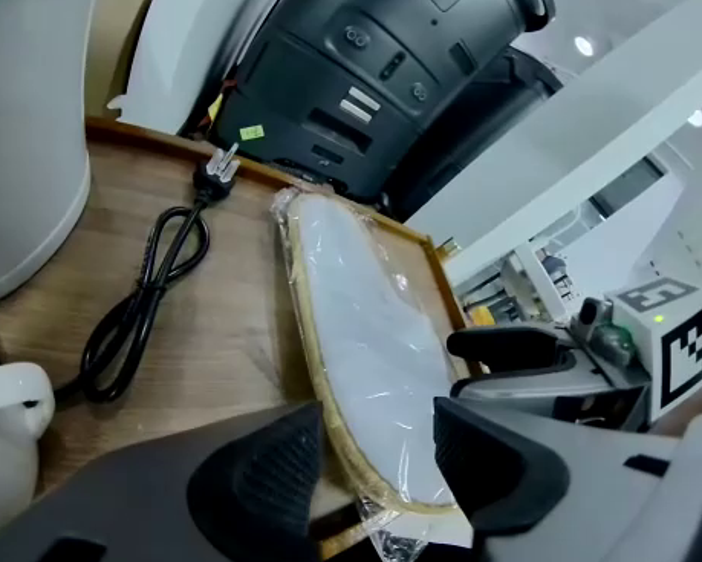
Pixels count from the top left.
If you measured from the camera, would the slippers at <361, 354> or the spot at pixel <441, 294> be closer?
It looks like the slippers at <361, 354> is nearer.

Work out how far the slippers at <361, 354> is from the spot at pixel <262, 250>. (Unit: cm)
roughly 11.2 cm

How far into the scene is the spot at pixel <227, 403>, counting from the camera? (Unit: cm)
It's 11.6 cm away.

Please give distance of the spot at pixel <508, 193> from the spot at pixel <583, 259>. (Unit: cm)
Close to 518.9 cm.

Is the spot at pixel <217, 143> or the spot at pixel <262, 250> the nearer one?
The spot at pixel <262, 250>, I think.

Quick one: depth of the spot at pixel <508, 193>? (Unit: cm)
About 52.2 cm from the camera.

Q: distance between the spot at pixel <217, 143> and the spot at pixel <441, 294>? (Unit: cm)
It comes to 69.1 cm.

